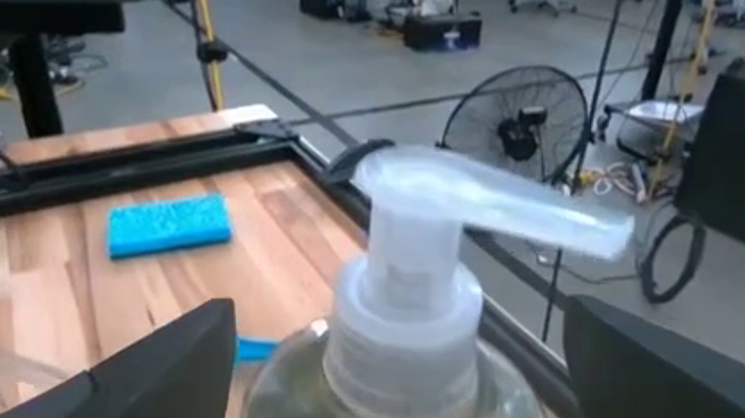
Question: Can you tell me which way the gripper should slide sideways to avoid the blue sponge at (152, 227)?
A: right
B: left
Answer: A

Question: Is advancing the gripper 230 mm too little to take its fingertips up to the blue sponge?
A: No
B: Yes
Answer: B

